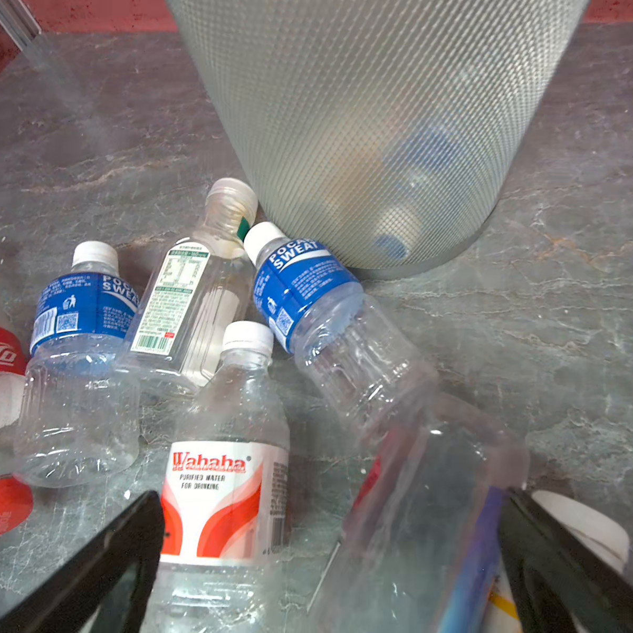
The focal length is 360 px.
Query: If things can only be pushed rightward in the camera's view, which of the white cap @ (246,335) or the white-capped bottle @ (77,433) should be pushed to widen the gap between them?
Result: the white cap
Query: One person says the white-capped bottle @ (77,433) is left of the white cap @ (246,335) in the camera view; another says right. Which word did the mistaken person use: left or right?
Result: right
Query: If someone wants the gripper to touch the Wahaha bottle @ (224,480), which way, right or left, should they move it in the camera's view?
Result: left
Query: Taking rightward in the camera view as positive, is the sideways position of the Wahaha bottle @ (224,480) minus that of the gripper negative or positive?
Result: negative
